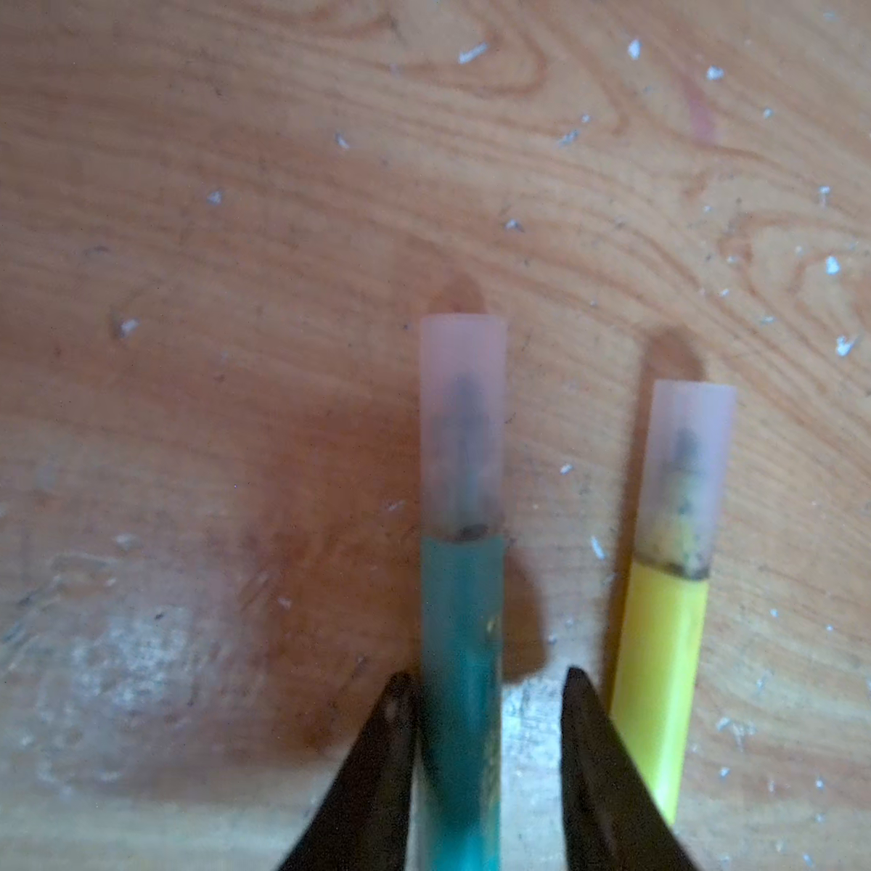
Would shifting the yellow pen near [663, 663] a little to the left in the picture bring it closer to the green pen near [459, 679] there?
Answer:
yes
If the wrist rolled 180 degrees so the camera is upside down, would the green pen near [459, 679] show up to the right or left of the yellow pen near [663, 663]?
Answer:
right
